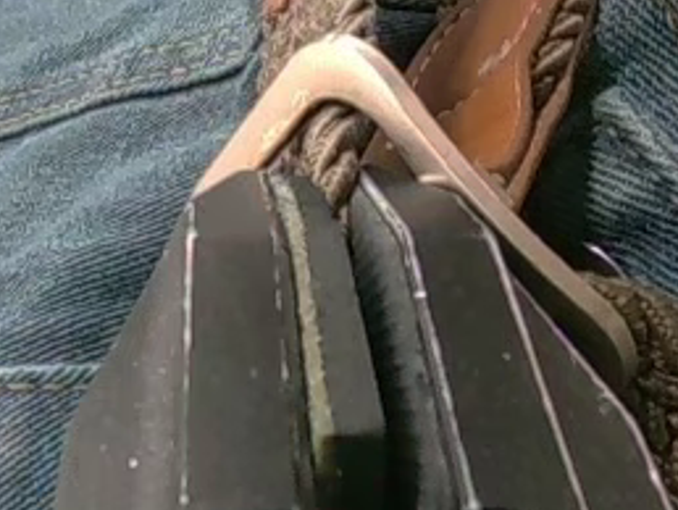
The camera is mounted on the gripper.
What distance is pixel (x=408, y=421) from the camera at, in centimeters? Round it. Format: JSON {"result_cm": 7}
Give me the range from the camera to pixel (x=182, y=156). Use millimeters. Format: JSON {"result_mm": 170}
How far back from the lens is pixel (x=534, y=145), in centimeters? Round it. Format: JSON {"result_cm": 11}
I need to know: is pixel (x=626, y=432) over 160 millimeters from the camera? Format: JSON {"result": false}
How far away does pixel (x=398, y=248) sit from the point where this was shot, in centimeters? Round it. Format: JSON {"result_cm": 7}
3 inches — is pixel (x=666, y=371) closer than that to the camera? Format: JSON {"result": false}
